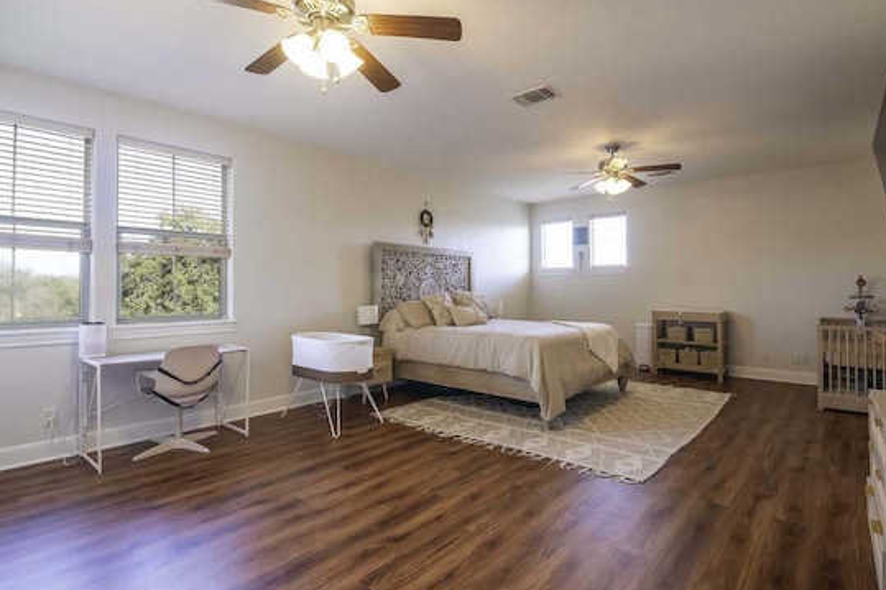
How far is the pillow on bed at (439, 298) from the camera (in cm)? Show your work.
Edges: (421, 299), (453, 298)
Actual size ≈ 37.2 cm
Size in the image = √((453 − 421)² + (299 − 298)²) = 32 px
Focal length ≈ 470 px
Depth = focal length × actual size ÷ size in the image = 470 × 37.2 ÷ 32 = 546.4 cm
